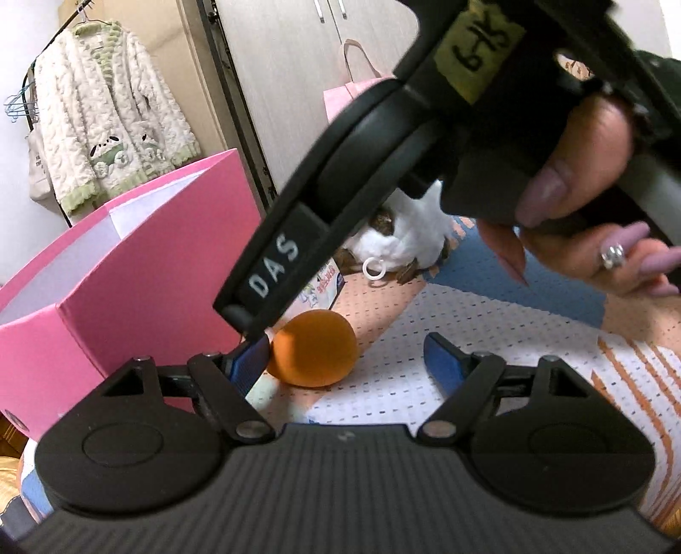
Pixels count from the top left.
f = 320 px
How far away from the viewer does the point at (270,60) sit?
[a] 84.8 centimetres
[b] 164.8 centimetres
a
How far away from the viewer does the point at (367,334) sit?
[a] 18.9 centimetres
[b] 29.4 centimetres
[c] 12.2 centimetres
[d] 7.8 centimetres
a
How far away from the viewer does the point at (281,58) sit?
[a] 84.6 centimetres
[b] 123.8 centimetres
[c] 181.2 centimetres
a
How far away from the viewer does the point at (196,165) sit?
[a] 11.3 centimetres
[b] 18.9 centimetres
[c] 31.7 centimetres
c
